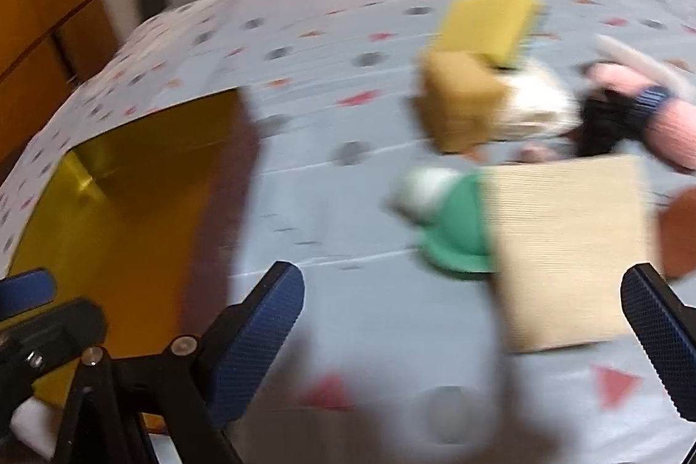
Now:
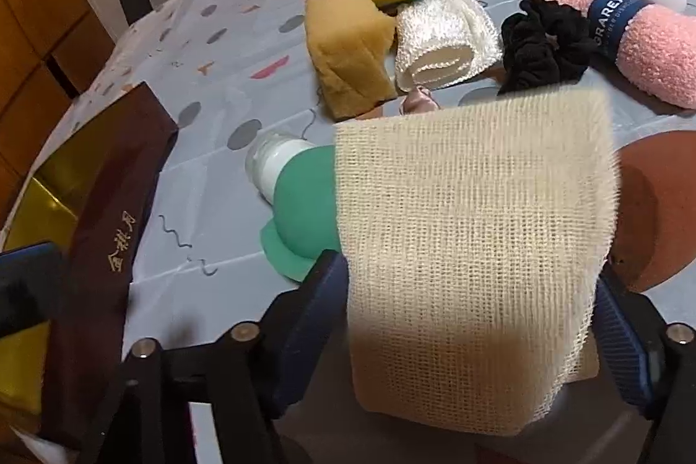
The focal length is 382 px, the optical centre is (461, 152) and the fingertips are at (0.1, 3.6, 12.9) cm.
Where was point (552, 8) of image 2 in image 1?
[620, 98]
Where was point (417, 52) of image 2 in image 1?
[517, 112]
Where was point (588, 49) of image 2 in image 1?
[635, 126]
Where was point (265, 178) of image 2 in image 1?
[427, 197]
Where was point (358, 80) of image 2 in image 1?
[473, 126]
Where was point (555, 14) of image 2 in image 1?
[621, 101]
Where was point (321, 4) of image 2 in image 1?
[439, 61]
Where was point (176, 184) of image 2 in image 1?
[280, 188]
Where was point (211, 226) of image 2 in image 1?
[337, 228]
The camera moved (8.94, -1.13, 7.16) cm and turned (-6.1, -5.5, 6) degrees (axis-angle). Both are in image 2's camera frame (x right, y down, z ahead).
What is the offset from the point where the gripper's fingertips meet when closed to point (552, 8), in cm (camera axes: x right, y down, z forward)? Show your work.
In image 1: (620, 98)
Lens distortion: too large to triangulate
Estimated depth ~ 17.2 cm
Right of the camera ~ 4.4 cm
Down from the camera ~ -7.0 cm
Offset = (right, down, depth) - fingertips = (4.4, -7.0, 17.2) - (0.1, 3.6, 12.9) = (4.3, -10.6, 4.3) cm
If I closed now, would that point be between the fingertips? no
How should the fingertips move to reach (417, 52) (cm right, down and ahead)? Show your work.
In image 1: (517, 112)
Lens distortion: small
Without the rotation = (517, 112) rotated by (6.1, 5.5, -6) degrees = (550, 61)
Shift in x = 550 - 417 = 133 px
Pixels from centre = 550 - 461 = 89 px
Depth = (focal length * move right - pixels from centre * move ahead) / shift = (382 * 8.94 - 89 * 7.16) / 133 = (3415.08 - 637.24) / 133 = 2777.84 / 133 = 20.9 cm
Right of the camera ~ -2.5 cm
Down from the camera ~ -5.6 cm
Offset = (right, down, depth) - fingertips = (-2.5, -5.6, 20.9) - (0.1, 3.6, 12.9) = (-2.6, -9.2, 8.0) cm
If I closed now, would that point be between the fingertips? no
